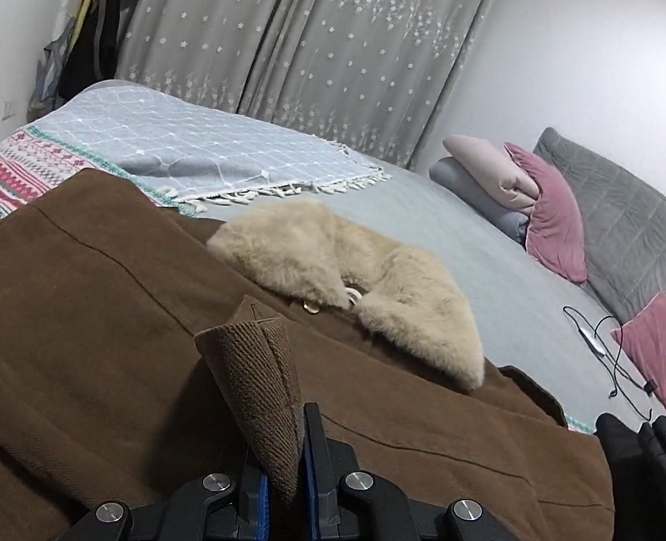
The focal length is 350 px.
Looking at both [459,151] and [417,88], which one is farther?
[417,88]

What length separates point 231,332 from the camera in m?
0.081

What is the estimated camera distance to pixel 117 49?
4.416 feet

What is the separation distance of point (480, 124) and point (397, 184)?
1634 millimetres

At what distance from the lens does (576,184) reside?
4.766ft

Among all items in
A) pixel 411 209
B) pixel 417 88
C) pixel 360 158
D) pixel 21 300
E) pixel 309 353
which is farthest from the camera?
pixel 417 88

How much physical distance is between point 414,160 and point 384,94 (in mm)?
569

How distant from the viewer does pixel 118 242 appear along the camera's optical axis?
0.175m

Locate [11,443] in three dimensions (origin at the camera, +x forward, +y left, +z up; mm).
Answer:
(72, 111, -56)

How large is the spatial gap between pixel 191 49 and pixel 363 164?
1.363m

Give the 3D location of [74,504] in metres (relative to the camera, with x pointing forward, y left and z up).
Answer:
(0.075, 0.088, -0.078)

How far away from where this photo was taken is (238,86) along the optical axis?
5.934 feet

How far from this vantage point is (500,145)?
4.812 feet

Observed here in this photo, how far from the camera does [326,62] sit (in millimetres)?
1919

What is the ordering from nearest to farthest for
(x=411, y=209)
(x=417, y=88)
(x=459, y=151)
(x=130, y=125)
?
1. (x=130, y=125)
2. (x=411, y=209)
3. (x=459, y=151)
4. (x=417, y=88)

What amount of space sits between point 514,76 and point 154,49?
7.268 ft

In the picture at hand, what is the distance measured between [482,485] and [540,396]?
0.481 feet

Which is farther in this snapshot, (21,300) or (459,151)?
(459,151)

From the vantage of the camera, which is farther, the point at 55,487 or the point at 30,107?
the point at 30,107

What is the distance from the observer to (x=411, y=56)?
2.044m

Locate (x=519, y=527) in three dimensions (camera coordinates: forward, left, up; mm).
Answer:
(133, -109, -131)

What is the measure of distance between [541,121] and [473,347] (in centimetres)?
216.8

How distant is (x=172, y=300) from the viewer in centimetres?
17.2
